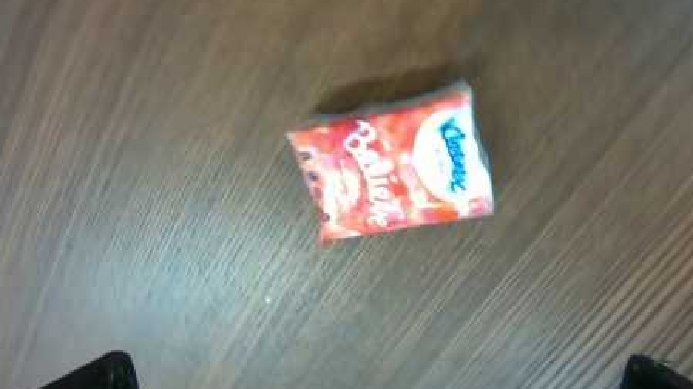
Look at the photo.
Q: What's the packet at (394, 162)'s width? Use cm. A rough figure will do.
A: 7 centimetres wide.
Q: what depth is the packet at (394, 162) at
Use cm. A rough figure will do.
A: Close to 19 centimetres.
